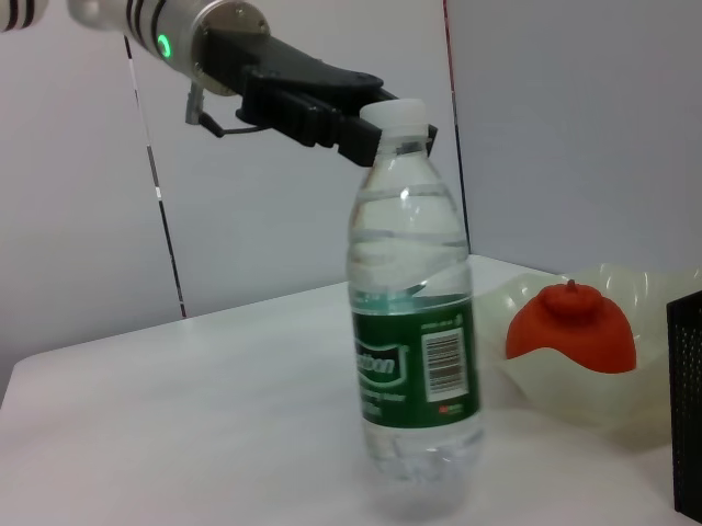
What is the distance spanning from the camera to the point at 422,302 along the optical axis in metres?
0.327

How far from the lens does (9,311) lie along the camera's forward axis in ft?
2.549

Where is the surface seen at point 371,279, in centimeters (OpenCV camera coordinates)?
(0.7, 0.8, 33.4)

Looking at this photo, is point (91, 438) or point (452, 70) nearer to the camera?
point (91, 438)

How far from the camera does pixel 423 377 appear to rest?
0.332 m

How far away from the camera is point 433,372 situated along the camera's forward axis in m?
0.332

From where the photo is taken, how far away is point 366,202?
34.0cm

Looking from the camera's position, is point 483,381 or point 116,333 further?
point 116,333

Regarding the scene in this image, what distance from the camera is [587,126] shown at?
0.686 m

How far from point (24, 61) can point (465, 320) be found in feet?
2.071

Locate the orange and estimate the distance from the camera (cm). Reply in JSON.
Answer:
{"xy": [570, 326], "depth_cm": 47.2}

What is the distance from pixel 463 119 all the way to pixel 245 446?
1.900ft

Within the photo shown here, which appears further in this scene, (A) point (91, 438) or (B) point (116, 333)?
(B) point (116, 333)

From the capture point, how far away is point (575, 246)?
29.32 inches

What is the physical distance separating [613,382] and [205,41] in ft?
1.055

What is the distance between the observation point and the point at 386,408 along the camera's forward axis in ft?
1.115

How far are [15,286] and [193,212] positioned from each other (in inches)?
8.58

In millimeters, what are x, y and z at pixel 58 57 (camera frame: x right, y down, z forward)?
(-333, -231, 746)
